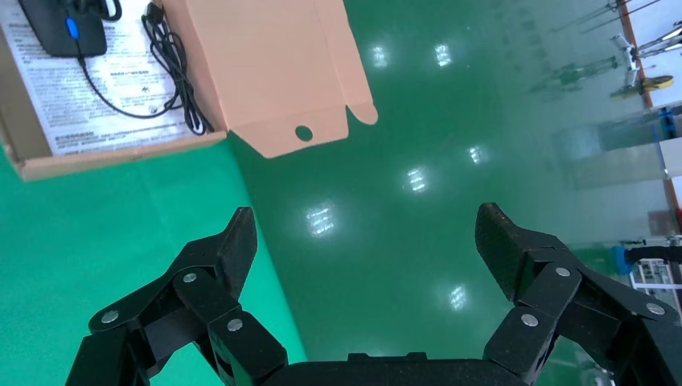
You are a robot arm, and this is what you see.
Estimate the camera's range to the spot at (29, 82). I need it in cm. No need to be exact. 32 centimetres.
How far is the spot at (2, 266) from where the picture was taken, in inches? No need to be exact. 11 inches.
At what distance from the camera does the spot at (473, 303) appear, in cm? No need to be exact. 74 centimetres.
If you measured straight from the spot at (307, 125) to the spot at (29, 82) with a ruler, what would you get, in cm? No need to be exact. 29 centimetres.
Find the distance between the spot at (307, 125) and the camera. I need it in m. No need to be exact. 0.48 metres.
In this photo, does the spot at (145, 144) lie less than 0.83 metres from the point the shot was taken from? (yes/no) Yes.
